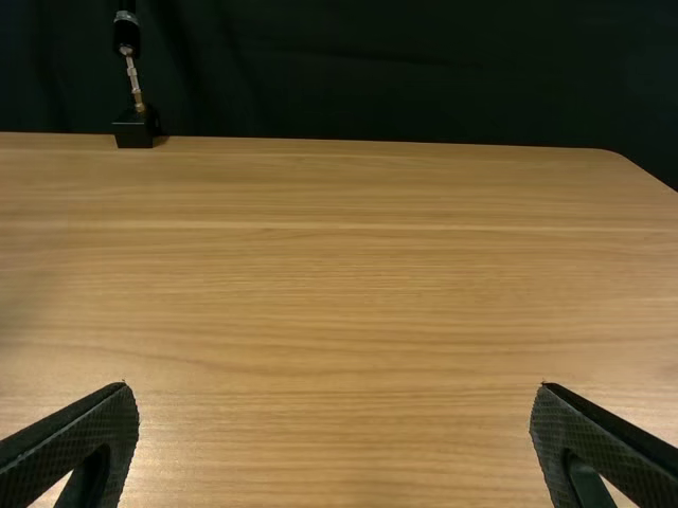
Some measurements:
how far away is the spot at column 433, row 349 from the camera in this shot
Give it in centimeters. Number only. 29.4
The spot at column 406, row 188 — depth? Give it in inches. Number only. 19.2
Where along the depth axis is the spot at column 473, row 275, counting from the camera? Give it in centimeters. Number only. 36.4
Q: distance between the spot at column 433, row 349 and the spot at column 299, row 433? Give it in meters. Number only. 0.113
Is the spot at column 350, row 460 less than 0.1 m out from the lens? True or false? False.
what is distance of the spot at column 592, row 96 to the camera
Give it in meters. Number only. 0.651
